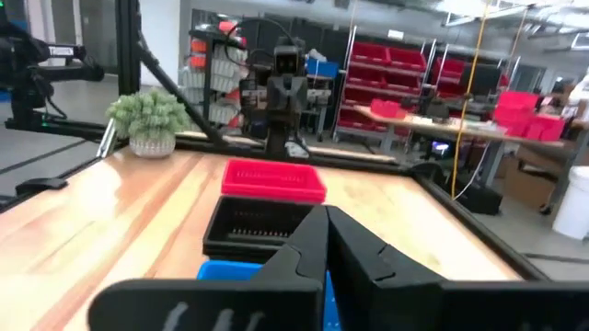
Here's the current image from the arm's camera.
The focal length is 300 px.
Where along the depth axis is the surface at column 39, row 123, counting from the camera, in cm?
70.6
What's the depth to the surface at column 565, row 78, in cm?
462.5
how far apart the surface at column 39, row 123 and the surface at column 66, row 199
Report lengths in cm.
40.8
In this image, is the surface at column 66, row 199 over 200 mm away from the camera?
Yep.
